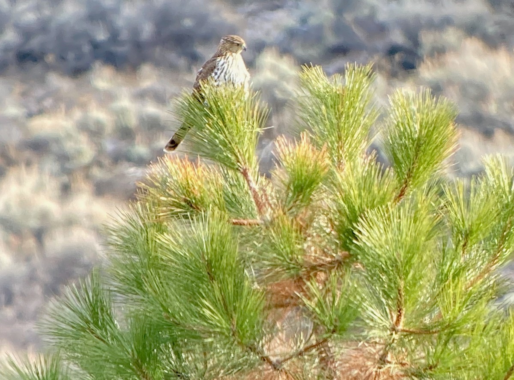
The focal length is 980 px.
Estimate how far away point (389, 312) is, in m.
2.32
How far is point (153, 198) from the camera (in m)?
2.67
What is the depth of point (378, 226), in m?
2.25
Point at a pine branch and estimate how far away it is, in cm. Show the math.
Location: (254, 191)
Edge pixels: (242, 166), (264, 215)
Span in the image = sqrt((264 - 242)^2 + (215 - 166)^2) = 54 px
Real span ≈ 14.4 cm
Distance from the camera = focal length * real span / span in the image = 980 * 14.4 / 54 = 261.3 cm
